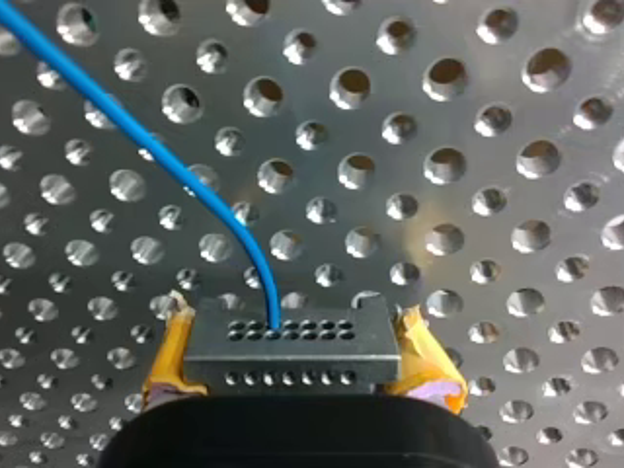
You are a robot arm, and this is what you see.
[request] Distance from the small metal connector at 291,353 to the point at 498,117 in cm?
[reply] I get 6.9 centimeters.
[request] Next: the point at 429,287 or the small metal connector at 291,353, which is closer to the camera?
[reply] The small metal connector at 291,353 is the nearer one.
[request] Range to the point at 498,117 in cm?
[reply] About 13.4 centimeters from the camera.
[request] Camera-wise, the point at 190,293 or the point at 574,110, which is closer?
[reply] The point at 574,110 is closer to the camera.
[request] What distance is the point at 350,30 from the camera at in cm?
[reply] It's roughly 12.6 centimeters from the lens.
